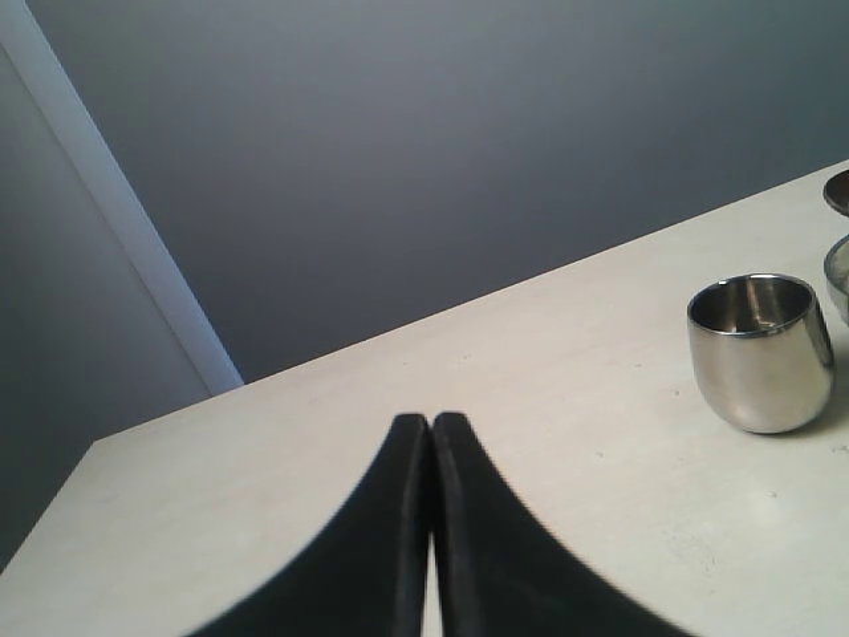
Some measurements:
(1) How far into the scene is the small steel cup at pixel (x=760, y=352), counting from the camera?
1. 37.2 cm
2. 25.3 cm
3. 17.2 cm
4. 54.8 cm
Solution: 1
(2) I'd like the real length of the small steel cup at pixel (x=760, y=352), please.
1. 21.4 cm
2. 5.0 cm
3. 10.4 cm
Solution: 3
